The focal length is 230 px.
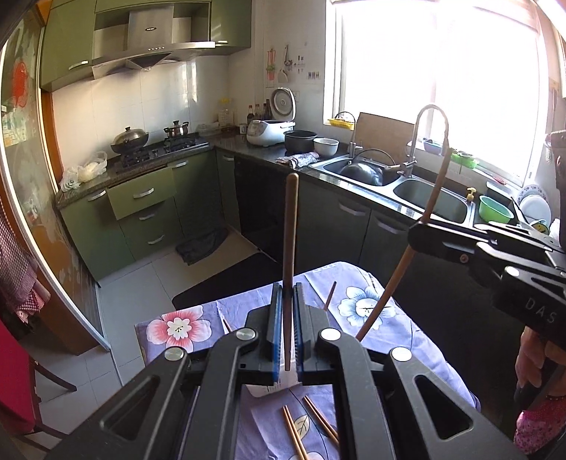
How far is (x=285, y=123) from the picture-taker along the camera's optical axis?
4.767 ft

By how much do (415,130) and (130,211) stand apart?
174.9 centimetres

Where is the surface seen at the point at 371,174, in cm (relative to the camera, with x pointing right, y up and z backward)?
(44.1, 27.9, -106.2)

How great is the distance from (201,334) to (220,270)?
122.2 centimetres

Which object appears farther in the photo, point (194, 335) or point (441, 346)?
point (441, 346)

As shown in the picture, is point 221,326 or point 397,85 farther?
point 397,85

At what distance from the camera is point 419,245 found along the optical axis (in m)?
0.122

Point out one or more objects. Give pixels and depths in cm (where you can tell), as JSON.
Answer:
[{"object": "upright chopstick", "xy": [290, 259]}, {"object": "counter", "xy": [375, 206], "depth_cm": 82.9}]

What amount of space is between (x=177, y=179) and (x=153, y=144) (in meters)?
0.571

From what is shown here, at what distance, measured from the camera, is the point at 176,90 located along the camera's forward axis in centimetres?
163.8

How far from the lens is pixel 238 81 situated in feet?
6.021

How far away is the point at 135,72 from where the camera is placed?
50.51 inches

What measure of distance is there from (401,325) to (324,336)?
0.511 meters

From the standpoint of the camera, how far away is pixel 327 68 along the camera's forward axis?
1.278 m

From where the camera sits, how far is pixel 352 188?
2.984 feet

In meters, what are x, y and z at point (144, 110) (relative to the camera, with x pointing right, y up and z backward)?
(-1.217, 1.053, -1.530)

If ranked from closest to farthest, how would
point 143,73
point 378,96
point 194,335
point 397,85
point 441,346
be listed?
point 194,335 → point 441,346 → point 397,85 → point 378,96 → point 143,73

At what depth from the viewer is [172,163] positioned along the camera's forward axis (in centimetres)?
144.5
